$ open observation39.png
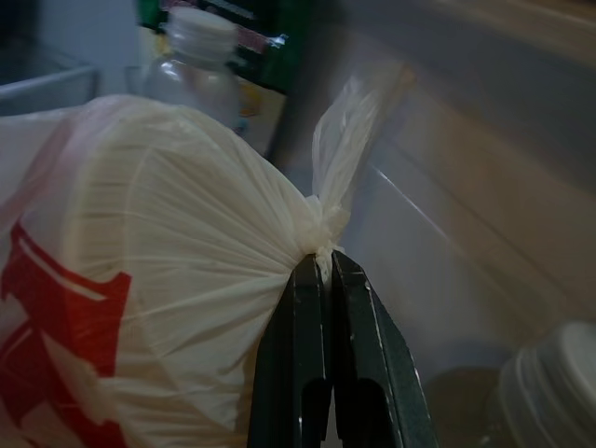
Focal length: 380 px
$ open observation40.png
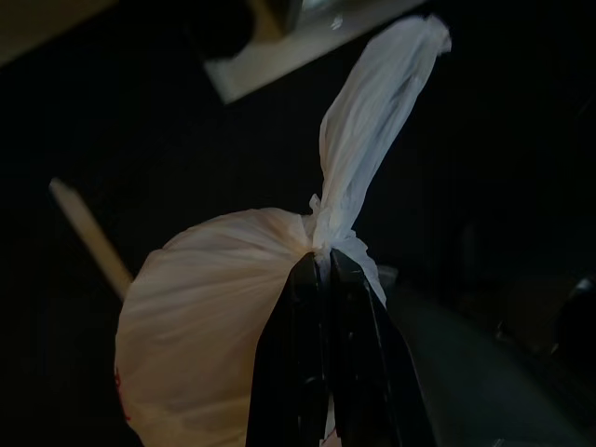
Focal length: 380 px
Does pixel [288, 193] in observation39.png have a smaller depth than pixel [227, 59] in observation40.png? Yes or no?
Yes
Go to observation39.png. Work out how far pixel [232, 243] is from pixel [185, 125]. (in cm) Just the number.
3.4
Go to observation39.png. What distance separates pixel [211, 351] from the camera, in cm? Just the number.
8.3
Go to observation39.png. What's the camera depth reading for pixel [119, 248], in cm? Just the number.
7.9
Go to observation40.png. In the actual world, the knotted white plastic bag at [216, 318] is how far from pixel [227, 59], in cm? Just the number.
58.1
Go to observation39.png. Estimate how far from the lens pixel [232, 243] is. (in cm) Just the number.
9.7
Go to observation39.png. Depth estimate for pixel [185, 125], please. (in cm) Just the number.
10.1
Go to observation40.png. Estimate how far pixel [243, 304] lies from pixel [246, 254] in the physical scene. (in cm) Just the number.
1.7
